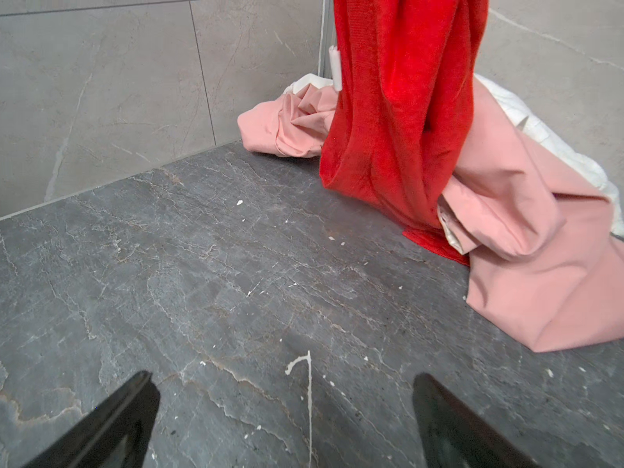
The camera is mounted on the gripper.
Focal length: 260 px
What distance is the cloth located at (400, 101) from the camera at?
0.176 metres
Length of the straight line joining the cloth located at (400, 101) and the spot at (560, 396)?
0.233 metres
Which object has the greater depth, the spot at (460, 226) or the spot at (378, 432)?
The spot at (460, 226)
Estimate how far from the lens the spot at (13, 115) is.
0.307 metres
What's the distance to the spot at (176, 109) from the camera position?
0.433 metres
Next, the distance between the spot at (176, 109) and the spot at (460, 226).
0.455 metres
How far away does the spot at (546, 247) sit from the point where this was shot?
0.240 metres
distance from camera to the spot at (560, 396)?
0.215 metres
